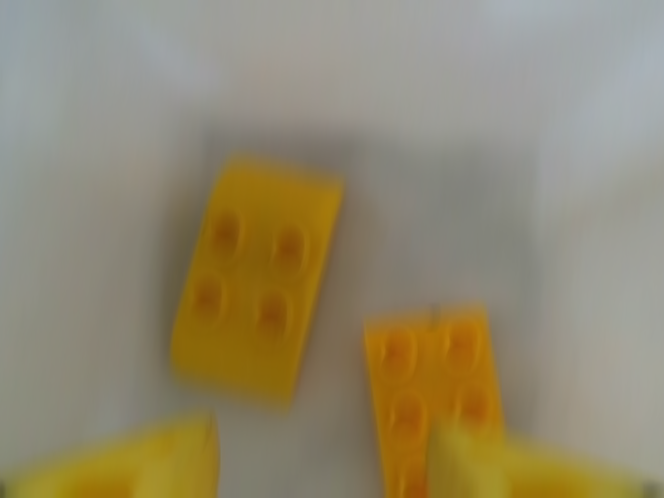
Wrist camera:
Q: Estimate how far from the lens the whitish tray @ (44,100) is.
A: 15.0 cm
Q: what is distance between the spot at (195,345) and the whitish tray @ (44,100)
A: 9.5 cm
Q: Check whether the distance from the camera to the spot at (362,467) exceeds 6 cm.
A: yes
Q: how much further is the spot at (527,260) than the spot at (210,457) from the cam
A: 5.1 cm
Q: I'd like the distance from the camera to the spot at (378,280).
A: 13.9 cm
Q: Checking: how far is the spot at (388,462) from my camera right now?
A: 12.5 cm
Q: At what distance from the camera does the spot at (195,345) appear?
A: 11.8 cm
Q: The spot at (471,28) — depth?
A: 14.8 cm
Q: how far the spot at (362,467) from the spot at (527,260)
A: 7.3 cm
